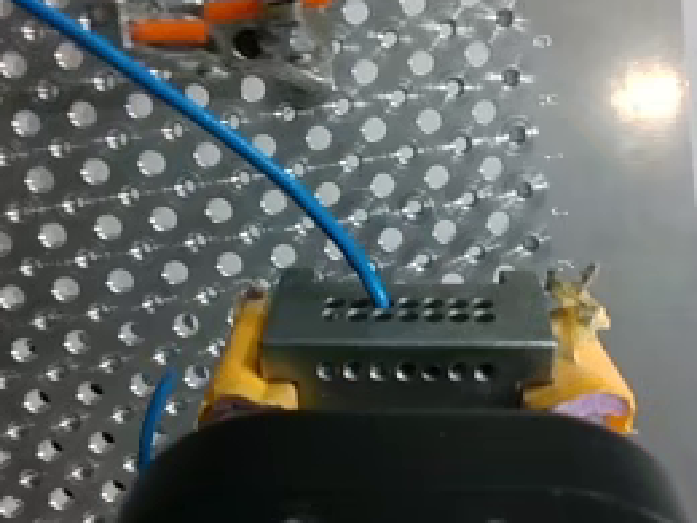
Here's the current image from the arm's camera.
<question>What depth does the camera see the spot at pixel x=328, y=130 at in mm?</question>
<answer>300</answer>
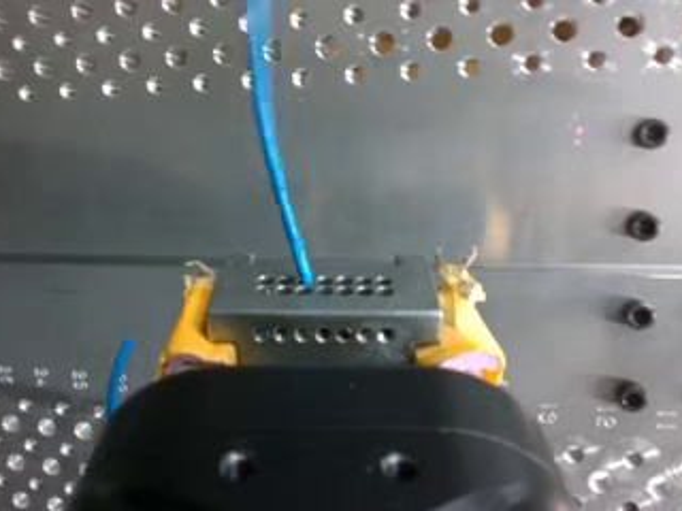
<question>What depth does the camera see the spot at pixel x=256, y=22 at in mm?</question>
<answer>239</answer>
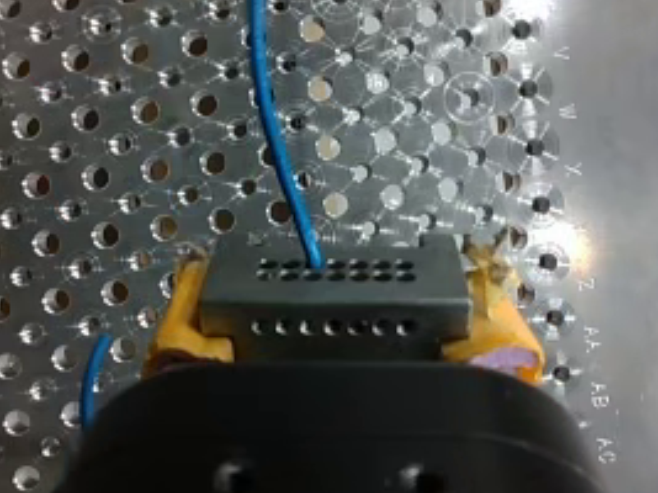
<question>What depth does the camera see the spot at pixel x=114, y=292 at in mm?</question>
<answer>275</answer>
